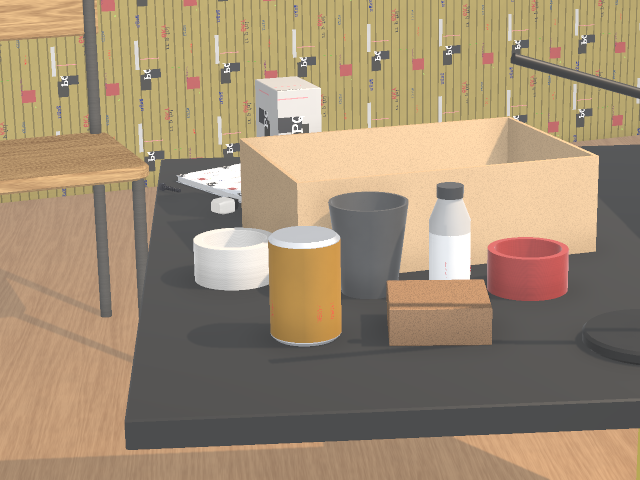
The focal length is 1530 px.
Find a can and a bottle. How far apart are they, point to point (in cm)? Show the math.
Can: pixel (305, 285), depth ~ 154.4 cm
Bottle: pixel (449, 234), depth ~ 167.5 cm
Gap across the image ~ 16.5 cm
Depth gap = 167.5 - 154.4 = 13.1 cm
Total distance = sqrt(gap across the image**2 + depth gap**2) = sqrt(16.5**2 + 13.1**2) = 21.1 cm
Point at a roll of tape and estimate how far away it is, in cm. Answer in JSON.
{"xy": [232, 258], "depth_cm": 174.1}
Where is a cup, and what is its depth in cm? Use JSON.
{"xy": [369, 240], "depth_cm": 168.4}
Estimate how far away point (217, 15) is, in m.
4.984
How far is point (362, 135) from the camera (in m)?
2.022
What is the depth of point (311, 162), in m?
2.010
